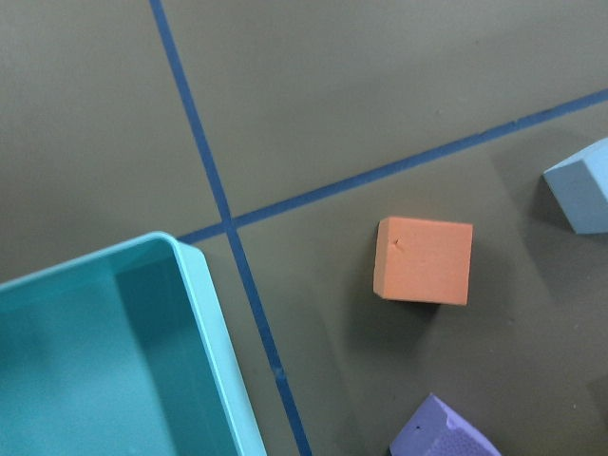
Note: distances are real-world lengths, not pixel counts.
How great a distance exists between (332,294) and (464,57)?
241mm

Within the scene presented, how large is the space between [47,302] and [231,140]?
21.7 cm

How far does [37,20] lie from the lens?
39.9 cm

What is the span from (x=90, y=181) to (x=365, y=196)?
0.245 metres

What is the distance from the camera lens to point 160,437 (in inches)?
15.22

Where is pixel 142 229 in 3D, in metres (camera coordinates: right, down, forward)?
(-0.144, -0.001, 0.393)

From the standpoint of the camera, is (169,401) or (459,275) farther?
(169,401)

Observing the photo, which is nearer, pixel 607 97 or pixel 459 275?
pixel 459 275

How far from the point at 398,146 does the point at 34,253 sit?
0.337m

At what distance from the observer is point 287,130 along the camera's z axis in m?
0.393

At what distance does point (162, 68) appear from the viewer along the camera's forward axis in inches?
15.61

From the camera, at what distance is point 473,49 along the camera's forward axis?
15.48 inches

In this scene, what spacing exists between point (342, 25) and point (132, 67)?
19.2cm

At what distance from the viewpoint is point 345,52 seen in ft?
1.294

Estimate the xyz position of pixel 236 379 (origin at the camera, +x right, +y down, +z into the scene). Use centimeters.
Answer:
(-5.4, 11.9, 35.2)

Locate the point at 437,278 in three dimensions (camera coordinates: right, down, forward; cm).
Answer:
(9.9, 3.6, 33.1)

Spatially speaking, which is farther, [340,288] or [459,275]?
[340,288]

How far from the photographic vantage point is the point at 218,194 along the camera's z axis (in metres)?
0.393

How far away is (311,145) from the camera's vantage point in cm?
39.3

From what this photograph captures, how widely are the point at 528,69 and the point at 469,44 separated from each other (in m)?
0.057

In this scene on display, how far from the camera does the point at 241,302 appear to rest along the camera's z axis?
1.281 feet
